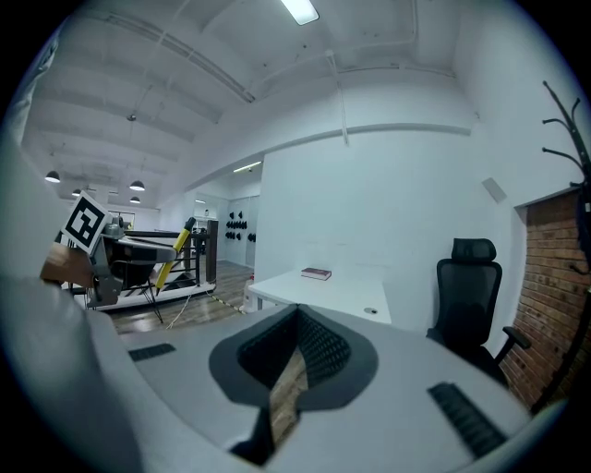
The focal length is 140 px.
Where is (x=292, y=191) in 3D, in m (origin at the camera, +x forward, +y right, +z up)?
(1.454, -0.059, 0.473)

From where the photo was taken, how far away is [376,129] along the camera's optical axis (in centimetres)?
104.4

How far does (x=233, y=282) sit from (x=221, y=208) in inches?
128.94

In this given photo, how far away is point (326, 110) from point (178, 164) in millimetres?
5436

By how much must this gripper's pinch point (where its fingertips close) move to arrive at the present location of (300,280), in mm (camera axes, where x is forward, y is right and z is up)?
(948, 29, -294)

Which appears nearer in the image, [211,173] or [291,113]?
[291,113]

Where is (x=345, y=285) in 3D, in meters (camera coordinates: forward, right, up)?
(0.968, 0.355, -0.364)

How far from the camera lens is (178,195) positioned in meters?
3.71

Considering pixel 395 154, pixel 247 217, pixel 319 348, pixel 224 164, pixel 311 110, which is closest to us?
pixel 319 348

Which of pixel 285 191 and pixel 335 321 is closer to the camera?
pixel 335 321

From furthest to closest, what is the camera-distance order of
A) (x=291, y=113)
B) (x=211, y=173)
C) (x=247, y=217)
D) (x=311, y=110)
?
(x=247, y=217) → (x=211, y=173) → (x=291, y=113) → (x=311, y=110)

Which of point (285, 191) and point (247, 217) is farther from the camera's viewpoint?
point (247, 217)

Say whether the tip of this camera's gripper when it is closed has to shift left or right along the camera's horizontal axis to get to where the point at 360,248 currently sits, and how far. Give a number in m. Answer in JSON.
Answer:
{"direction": "right", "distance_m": 0.531}

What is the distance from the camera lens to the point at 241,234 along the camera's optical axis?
4.76 metres

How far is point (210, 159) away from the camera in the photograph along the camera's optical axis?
2.43 m

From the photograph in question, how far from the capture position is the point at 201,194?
4406 millimetres

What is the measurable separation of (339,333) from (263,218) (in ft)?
5.38

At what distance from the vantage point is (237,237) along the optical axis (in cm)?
485.1

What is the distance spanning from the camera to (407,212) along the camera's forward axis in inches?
36.72

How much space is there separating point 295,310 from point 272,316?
0.060ft

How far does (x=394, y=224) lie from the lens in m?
0.98

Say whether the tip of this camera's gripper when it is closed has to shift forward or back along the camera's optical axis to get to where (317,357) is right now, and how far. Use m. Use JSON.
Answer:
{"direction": "back", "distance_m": 0.031}

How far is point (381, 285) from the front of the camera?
0.93 meters

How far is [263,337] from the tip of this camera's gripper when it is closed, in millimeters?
42

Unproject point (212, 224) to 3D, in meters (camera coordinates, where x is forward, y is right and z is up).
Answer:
(2.330, -1.561, 0.216)

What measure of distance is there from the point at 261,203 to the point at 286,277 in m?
0.98

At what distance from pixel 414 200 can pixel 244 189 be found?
4987mm
